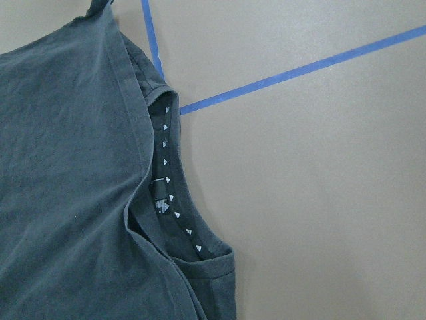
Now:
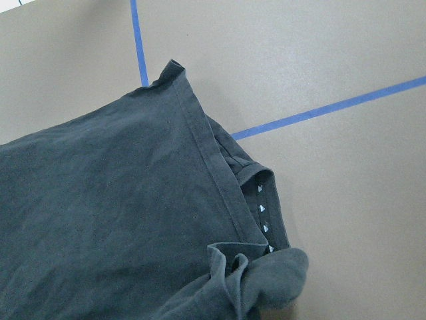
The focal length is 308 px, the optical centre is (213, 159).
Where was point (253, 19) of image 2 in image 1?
out of view
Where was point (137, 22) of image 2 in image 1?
out of view
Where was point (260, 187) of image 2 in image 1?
moved
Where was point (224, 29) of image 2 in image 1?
out of view
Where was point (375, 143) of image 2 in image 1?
[406, 89]
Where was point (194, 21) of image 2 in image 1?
out of view
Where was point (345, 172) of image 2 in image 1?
[371, 121]
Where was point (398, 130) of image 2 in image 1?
out of view
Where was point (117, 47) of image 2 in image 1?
out of view
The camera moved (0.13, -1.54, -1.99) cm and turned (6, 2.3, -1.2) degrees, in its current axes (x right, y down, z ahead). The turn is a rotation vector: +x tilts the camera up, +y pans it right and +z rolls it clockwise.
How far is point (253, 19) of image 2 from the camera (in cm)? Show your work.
In image 1: out of view, so can't triangulate
Depth ≈ 43.5 cm
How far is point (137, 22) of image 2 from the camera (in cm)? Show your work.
In image 1: out of view, so can't triangulate
Depth ≈ 48.0 cm
